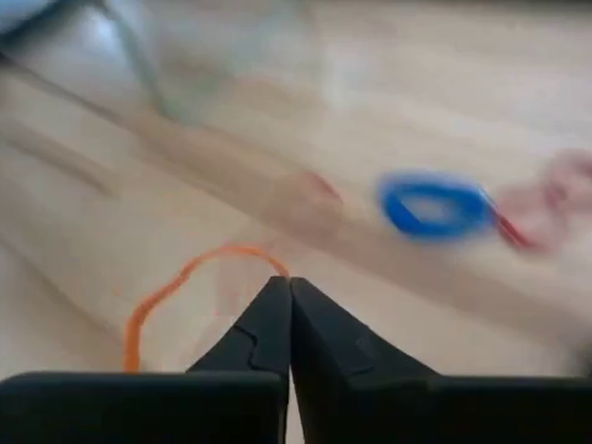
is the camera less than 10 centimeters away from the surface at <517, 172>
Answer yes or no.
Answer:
no
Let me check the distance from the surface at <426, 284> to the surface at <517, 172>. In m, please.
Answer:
0.094 meters
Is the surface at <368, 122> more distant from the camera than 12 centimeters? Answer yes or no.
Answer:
yes
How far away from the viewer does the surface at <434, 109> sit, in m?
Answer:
0.294 meters
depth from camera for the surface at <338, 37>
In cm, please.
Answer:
36.6 centimeters
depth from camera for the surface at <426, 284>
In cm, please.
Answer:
22.0 centimeters
